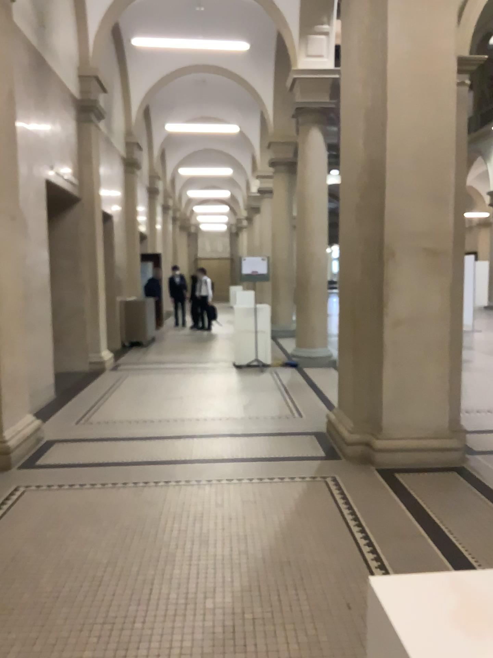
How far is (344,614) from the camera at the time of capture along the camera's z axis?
2.48 metres

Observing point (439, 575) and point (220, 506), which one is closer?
point (439, 575)

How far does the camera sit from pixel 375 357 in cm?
456

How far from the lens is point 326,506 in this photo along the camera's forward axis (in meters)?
3.63

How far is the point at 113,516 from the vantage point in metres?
3.48

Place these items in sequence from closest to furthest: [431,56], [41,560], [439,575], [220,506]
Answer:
[439,575] → [41,560] → [220,506] → [431,56]

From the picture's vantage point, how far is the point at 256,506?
3.63 meters

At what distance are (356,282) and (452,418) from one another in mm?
1369

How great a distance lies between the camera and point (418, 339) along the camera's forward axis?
4.36 metres

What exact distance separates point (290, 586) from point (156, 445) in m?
2.37

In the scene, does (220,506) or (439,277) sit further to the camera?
(439,277)

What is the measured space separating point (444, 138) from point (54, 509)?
3.93 m

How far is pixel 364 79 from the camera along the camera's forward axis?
172 inches

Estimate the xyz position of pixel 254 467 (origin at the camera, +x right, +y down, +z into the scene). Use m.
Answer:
(0.07, 1.15, 4.34)

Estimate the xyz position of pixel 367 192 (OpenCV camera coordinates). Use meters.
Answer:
(0.99, -1.05, 4.48)

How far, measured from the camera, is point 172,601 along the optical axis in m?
2.59

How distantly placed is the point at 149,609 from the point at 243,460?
2.03 meters

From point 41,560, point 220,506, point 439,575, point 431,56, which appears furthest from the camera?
point 431,56

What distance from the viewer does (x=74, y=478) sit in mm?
4129

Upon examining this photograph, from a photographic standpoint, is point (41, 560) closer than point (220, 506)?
Yes

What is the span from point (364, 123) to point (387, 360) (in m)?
1.90

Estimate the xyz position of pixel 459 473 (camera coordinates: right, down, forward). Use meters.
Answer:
(1.62, 1.14, 4.17)

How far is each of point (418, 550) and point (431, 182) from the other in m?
2.70
